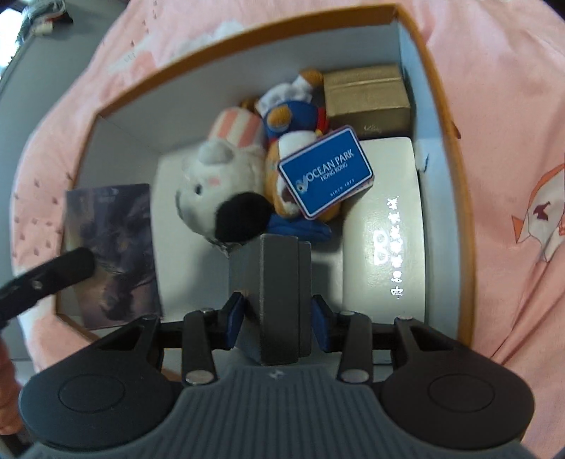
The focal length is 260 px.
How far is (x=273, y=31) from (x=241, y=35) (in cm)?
2.2

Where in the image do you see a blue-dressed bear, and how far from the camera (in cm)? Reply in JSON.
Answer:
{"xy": [293, 117], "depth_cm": 16.5}

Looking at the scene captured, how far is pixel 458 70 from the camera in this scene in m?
0.137

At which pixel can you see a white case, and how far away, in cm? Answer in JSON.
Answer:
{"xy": [383, 226], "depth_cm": 16.6}

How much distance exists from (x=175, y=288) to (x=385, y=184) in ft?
0.743

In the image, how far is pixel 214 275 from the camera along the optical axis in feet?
0.805

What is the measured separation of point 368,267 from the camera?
0.551 ft

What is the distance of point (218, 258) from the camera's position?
24.7cm

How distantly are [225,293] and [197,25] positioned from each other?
0.310 metres

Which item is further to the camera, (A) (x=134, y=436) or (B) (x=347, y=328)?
(B) (x=347, y=328)

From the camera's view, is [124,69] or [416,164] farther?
[124,69]

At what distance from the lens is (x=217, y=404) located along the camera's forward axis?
0.046 m

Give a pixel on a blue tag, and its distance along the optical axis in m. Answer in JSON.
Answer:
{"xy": [327, 171], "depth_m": 0.156}

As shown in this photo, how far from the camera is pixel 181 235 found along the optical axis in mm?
271

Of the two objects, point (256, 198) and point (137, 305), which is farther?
point (256, 198)

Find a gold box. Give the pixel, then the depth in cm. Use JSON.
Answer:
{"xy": [367, 94], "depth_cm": 15.2}

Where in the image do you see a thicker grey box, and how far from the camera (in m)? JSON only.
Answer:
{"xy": [279, 297], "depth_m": 0.118}

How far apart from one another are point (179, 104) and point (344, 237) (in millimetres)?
185

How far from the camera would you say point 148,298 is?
14.6 cm

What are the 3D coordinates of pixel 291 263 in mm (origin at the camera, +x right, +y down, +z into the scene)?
(6, 13, 124)

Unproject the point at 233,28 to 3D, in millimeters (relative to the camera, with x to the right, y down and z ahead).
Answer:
(-48, -220, 212)

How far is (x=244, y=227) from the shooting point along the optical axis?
176mm
